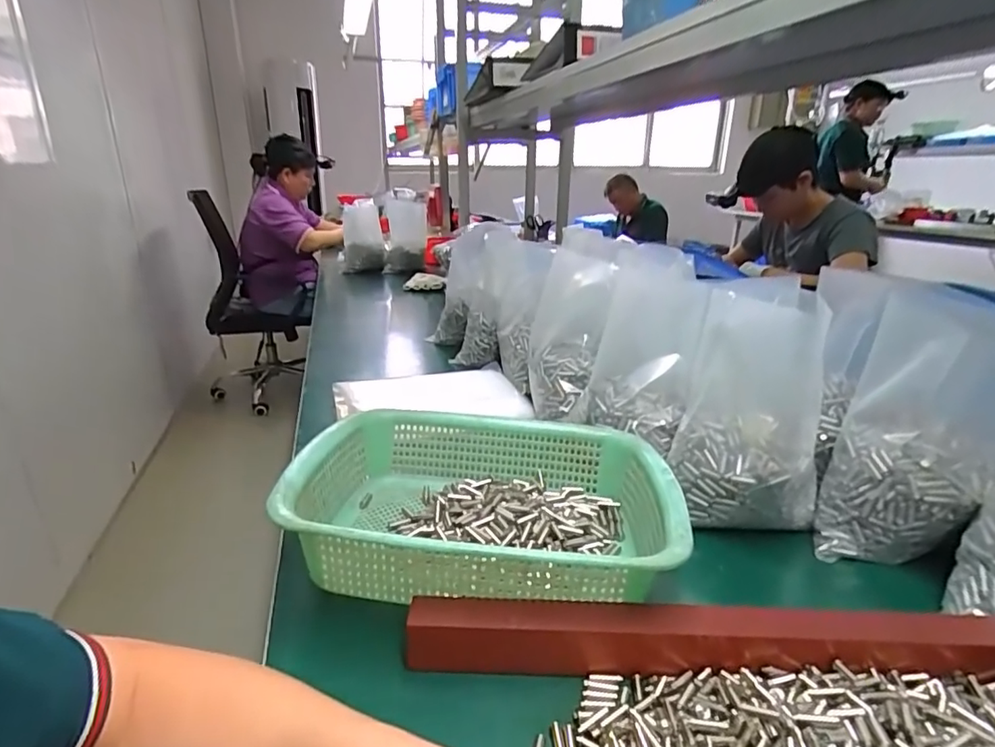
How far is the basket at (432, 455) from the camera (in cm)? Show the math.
Opposite edges: (267, 505), (688, 508)
True size: about 35.6 cm
Apparent size = sqrt((688 - 267)^2 + (508 - 505)^2) = 421 px
Focal length: about 540 px
Depth = focal length * true size / apparent size = 540 * 35.6 / 421 = 45.7 cm
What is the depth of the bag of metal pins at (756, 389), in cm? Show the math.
Opposite edges: (753, 281), (737, 527)
True size: about 23.2 cm
Apparent size = sqrt((753 - 737)^2 + (527 - 281)^2) = 247 px
Depth = focal length * true size / apparent size = 540 * 23.2 / 247 = 50.7 cm
